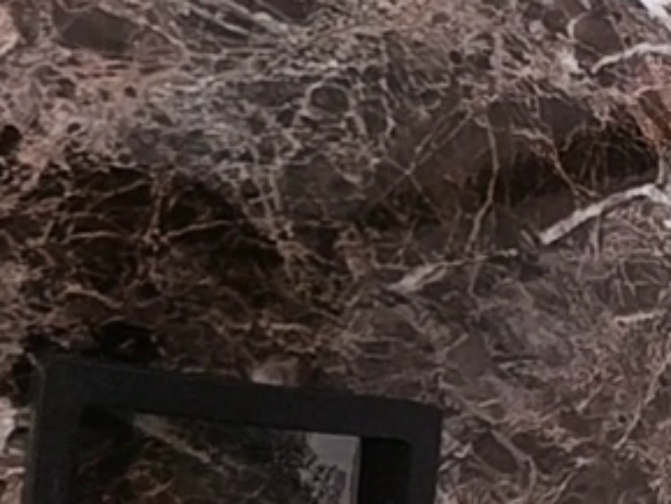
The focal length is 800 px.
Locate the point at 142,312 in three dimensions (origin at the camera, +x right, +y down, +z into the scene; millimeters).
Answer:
(-34, 11, 138)

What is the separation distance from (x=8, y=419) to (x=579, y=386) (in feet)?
0.403

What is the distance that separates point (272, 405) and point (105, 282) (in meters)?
0.037

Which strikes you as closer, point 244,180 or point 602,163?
point 244,180

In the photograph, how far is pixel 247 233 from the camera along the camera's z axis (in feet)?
0.484

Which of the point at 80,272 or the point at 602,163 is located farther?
the point at 602,163

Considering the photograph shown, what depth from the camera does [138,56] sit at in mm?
142

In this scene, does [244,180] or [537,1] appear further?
[537,1]

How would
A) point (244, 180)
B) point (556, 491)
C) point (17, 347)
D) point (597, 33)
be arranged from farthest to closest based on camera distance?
point (597, 33) > point (556, 491) > point (244, 180) > point (17, 347)

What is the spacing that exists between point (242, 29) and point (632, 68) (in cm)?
10.6

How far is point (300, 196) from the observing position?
0.501 ft

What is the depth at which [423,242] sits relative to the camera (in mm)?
163

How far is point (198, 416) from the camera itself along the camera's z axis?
0.396 ft

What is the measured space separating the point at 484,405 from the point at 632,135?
8.1 cm

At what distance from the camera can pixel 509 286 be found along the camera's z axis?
0.560ft

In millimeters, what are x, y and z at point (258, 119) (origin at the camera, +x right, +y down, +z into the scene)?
(-15, -25, 151)

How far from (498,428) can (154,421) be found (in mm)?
74

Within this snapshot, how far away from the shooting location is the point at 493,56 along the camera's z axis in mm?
176

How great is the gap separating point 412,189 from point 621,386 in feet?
0.237

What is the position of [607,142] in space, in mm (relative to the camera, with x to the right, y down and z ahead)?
(67, -27, 188)

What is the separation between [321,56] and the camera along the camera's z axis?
0.517 ft

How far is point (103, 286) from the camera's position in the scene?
0.135m

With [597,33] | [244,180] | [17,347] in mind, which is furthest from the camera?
[597,33]
